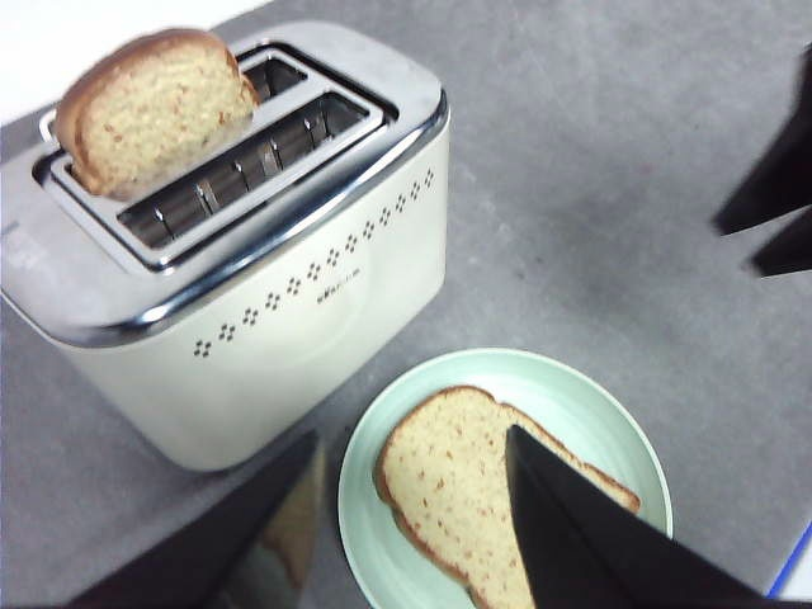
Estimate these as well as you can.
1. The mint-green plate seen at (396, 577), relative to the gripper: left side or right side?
left
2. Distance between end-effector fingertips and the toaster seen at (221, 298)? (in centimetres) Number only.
17.0
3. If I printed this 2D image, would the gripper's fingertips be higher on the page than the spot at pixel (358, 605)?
yes
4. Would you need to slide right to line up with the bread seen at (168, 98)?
no
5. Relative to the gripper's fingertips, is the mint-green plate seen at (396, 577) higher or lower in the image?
lower
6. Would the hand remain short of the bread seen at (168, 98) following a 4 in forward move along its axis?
yes
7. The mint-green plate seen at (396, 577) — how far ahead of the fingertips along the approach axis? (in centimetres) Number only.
16.7
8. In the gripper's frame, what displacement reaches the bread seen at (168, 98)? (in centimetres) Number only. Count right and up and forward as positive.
(-13.1, 6.6, 21.7)
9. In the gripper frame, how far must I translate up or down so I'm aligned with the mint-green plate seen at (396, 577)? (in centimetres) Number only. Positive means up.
-20.8
